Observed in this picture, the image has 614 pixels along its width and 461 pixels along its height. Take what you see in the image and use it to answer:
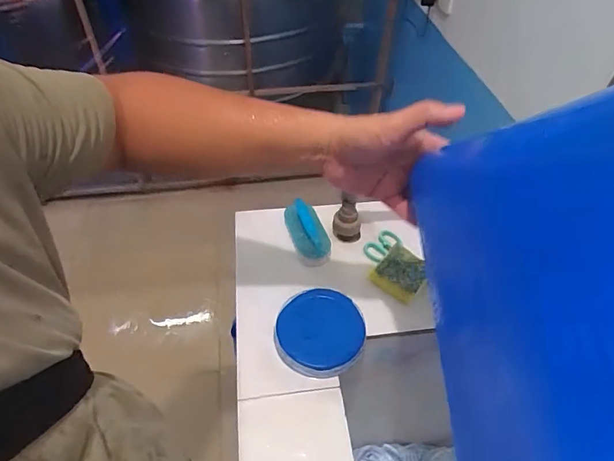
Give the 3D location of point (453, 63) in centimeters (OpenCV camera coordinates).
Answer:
(43.6, -49.6, 127.1)

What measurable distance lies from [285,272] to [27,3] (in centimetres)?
150.4

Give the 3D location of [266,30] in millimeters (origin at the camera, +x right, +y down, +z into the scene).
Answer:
(-153, -767, 1636)

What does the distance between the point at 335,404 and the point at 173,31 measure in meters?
1.57

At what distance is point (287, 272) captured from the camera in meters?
0.66

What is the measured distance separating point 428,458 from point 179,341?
3.526ft

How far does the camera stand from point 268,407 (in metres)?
0.52

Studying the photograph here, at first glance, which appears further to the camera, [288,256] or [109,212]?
[109,212]

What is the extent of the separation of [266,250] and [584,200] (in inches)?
19.57

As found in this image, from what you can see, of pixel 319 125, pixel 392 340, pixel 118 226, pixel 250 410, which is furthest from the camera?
pixel 118 226

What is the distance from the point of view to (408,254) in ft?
2.15

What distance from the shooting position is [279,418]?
508 millimetres

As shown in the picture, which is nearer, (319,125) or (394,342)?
(319,125)

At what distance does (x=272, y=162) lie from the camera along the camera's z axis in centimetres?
43.0

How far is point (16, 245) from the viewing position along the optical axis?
0.28 metres

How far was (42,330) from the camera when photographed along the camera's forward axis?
0.907 feet

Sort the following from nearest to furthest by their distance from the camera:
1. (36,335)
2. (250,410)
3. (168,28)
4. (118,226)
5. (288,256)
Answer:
1. (36,335)
2. (250,410)
3. (288,256)
4. (168,28)
5. (118,226)

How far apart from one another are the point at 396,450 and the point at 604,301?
0.64 m

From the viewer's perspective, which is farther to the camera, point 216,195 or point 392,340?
point 216,195

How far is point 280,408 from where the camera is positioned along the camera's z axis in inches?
20.35

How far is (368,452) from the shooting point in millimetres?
808

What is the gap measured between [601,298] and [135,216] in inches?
74.60

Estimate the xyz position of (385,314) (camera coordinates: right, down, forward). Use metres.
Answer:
(0.112, 0.121, 0.611)
